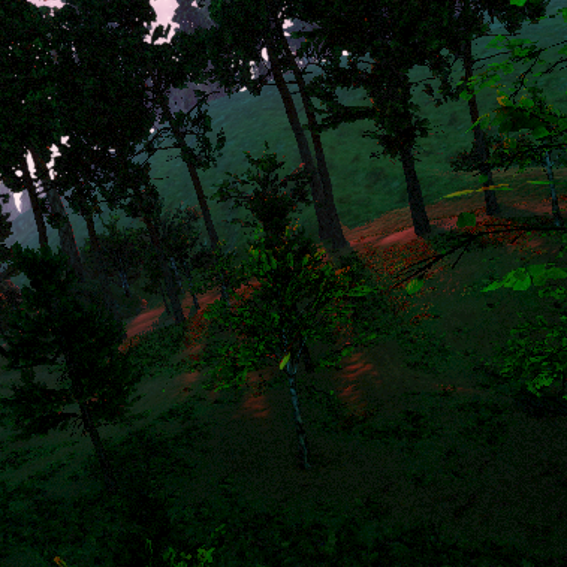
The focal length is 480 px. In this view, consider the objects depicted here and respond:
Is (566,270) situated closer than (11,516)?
Yes

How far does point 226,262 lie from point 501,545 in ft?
72.9

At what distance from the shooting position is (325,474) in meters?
15.8

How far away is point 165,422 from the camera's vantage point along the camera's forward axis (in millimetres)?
20942

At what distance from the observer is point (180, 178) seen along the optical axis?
7435cm

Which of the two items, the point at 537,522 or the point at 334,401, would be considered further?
the point at 334,401

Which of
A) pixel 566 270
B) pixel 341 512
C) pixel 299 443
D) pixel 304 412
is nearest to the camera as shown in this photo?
pixel 566 270

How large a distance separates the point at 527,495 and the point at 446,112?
55563 mm

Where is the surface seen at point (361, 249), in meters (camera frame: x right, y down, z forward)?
(5.61, -2.53, 36.35)

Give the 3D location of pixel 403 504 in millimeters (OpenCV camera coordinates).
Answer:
(3413, 6442, 14263)

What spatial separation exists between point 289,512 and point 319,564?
2.16 metres

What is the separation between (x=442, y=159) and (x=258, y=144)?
28798mm

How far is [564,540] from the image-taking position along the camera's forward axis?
12.0 metres

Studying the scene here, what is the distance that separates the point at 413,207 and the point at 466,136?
25.6 m

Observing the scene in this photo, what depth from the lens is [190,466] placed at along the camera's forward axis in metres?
16.4

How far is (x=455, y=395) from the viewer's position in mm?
18864

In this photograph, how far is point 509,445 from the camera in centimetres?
1593

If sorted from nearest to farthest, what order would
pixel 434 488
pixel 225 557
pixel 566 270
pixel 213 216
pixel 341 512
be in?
pixel 566 270 → pixel 225 557 → pixel 341 512 → pixel 434 488 → pixel 213 216

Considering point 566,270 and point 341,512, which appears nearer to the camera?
point 566,270

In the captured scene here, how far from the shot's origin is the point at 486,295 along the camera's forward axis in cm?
2427

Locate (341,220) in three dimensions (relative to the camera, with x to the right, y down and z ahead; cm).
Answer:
(541, -600, 4691)

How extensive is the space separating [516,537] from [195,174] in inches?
1279

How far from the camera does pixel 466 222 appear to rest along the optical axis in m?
7.04
